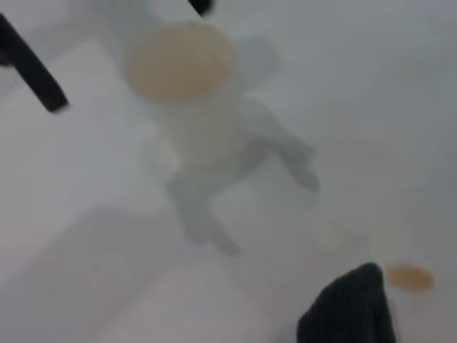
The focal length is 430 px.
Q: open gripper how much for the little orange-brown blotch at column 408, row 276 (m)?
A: 0.016m
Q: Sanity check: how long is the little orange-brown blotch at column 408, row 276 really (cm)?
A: 2.6cm
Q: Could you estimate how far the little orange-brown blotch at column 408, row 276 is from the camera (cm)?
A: 26.6cm
